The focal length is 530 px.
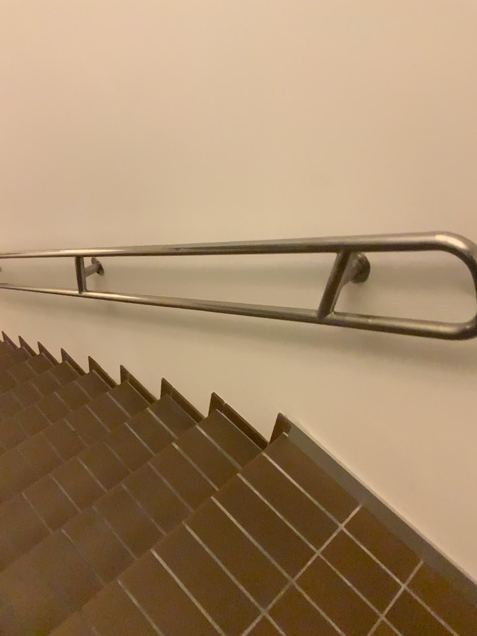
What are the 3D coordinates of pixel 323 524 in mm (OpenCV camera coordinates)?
(233, 582, 1435)

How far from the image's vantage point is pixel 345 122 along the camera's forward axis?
101 cm

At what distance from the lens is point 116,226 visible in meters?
1.85

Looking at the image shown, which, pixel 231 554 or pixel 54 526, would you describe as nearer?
pixel 231 554

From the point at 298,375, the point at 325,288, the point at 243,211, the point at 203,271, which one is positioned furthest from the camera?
the point at 203,271

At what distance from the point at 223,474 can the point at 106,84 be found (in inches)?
48.4

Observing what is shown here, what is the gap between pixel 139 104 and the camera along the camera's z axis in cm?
145

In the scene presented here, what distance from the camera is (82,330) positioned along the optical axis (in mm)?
2566

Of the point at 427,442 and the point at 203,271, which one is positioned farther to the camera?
the point at 203,271

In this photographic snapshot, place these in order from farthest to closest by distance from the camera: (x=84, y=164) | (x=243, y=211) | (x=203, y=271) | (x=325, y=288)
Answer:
(x=84, y=164) → (x=203, y=271) → (x=243, y=211) → (x=325, y=288)

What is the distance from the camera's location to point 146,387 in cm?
226

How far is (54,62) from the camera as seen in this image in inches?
65.7

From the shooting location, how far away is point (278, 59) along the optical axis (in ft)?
3.47

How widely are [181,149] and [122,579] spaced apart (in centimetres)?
110

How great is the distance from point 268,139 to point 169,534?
1.02 meters

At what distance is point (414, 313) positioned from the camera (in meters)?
1.09

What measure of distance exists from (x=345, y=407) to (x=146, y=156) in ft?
2.98

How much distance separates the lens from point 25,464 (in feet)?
6.55

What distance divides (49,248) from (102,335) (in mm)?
464

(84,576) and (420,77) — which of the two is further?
(84,576)

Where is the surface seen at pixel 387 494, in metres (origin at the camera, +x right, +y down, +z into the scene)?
(0.40, 0.49, 1.41)

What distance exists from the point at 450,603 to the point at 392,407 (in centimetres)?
54

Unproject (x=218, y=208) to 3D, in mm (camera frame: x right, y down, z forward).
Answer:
(-51, -276, 1412)
